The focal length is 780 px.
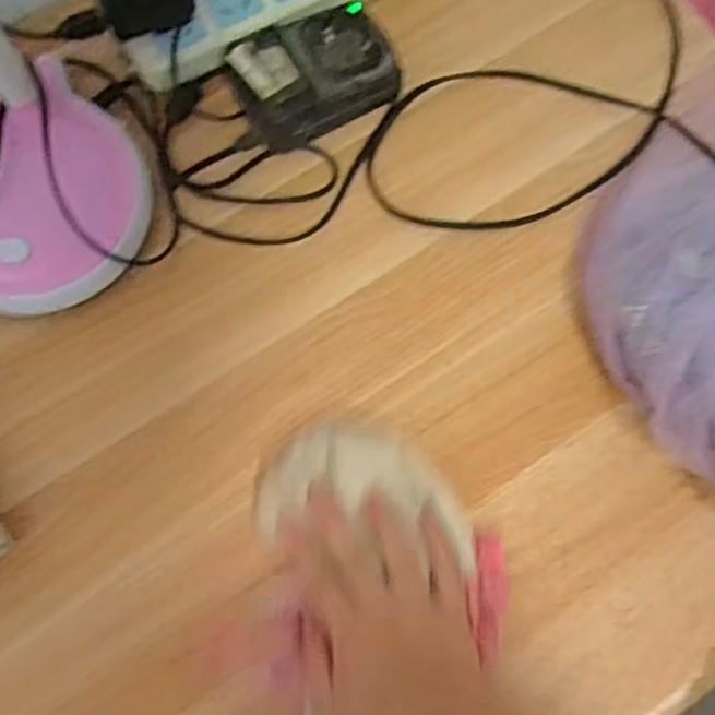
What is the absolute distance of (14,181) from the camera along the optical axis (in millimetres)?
464

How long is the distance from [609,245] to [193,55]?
291 millimetres

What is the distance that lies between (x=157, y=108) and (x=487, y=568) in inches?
14.25

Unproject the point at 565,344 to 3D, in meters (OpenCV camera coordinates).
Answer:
(0.133, -0.008, 0.492)

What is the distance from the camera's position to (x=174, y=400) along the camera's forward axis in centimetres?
48.9

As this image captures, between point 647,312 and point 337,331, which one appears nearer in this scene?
point 647,312

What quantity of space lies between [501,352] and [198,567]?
22.7cm

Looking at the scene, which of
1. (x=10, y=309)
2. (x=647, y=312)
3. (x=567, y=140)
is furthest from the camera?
(x=567, y=140)

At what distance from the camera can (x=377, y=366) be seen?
488mm

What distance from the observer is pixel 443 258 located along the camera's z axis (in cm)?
50.7

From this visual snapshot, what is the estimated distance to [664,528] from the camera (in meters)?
0.469

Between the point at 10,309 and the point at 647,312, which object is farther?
the point at 10,309

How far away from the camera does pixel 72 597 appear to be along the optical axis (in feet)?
1.496

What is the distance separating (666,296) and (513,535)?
0.538 ft

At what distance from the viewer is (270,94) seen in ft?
1.573

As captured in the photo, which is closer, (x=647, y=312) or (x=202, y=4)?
(x=647, y=312)

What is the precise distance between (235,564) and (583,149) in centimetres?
35.2

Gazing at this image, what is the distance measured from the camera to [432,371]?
488 millimetres

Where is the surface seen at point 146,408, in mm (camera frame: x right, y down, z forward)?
(-131, 32, 486)

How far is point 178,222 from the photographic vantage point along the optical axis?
1.642ft

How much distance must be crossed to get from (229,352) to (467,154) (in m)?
0.206

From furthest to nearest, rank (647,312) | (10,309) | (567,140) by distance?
(567,140) > (10,309) > (647,312)

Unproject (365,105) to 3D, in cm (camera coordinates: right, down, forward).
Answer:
(0.5, -16.6, 50.9)
